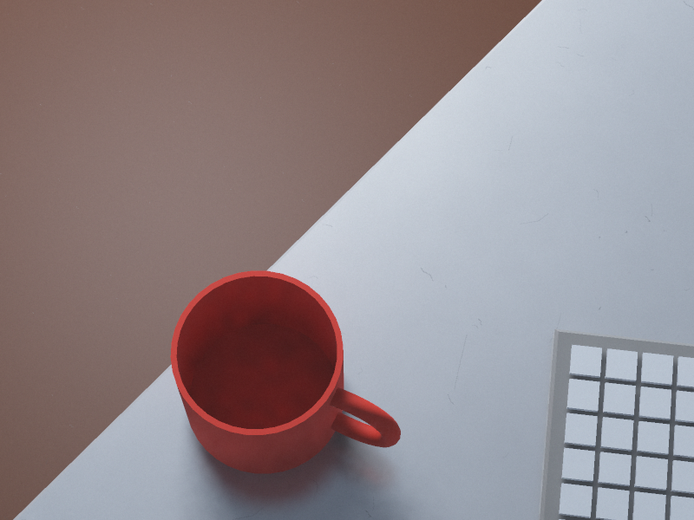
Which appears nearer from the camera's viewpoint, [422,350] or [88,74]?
[422,350]

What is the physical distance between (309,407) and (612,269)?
18.5cm

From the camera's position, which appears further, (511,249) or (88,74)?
(88,74)

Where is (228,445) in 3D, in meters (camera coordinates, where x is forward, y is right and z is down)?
(0.870, -0.060, 0.094)

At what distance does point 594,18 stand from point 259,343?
278 mm

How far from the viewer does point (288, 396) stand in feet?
3.032

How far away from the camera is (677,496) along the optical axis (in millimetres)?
894

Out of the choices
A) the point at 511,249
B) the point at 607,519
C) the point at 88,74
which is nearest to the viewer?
the point at 607,519

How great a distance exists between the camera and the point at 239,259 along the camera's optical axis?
5.771 feet

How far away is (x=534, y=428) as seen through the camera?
922 mm

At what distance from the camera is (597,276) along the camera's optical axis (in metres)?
0.952

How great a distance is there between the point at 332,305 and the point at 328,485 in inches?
3.98

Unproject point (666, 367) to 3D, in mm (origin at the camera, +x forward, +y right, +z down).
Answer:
(916, 170, 57)

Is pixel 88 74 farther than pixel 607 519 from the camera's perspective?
Yes

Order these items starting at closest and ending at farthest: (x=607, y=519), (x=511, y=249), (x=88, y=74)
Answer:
(x=607, y=519), (x=511, y=249), (x=88, y=74)

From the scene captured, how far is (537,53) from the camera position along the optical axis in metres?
1.001

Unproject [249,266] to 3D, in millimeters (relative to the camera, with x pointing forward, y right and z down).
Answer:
(1756, -100, 7)

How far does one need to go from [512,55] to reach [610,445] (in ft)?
0.791

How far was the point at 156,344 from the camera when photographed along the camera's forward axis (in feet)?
5.667

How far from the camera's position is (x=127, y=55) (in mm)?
1842

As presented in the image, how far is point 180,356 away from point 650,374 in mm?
249

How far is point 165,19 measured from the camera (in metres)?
1.857

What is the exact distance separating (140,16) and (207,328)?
1.009 metres
